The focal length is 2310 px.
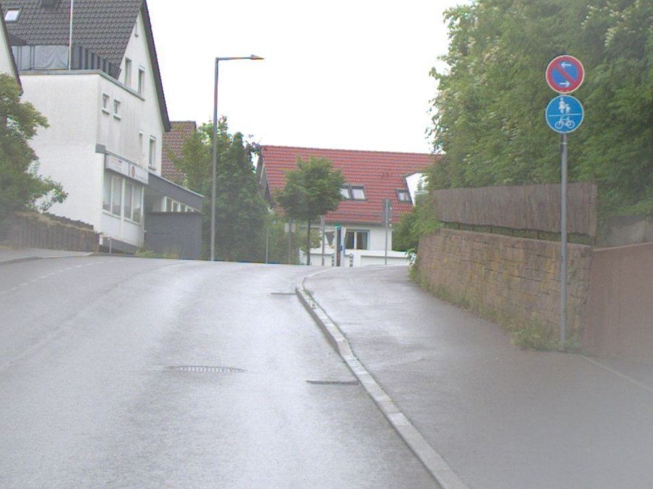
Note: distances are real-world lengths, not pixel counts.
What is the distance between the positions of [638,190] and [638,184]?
1.20 metres

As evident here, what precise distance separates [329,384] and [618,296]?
5444 mm

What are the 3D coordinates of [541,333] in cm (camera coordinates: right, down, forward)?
(238, 98, 2570)

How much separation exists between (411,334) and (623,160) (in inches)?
129

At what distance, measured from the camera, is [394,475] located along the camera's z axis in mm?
13842

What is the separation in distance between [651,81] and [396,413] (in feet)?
30.1

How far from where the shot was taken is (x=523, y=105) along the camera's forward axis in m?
37.3

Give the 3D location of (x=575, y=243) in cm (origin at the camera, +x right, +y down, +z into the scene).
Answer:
(295, -1, 2759)

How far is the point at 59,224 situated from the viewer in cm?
6905

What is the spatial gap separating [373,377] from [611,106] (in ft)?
20.8

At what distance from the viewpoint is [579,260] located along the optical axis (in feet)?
89.3

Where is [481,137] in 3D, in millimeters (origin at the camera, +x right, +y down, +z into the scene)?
(2917, -2003, 43815)

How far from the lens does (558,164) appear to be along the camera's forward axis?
3164 centimetres

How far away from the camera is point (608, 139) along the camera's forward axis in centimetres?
3084

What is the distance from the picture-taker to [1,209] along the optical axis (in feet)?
217

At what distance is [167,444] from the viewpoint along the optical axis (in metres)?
15.3

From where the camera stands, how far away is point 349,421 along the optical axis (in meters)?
17.5
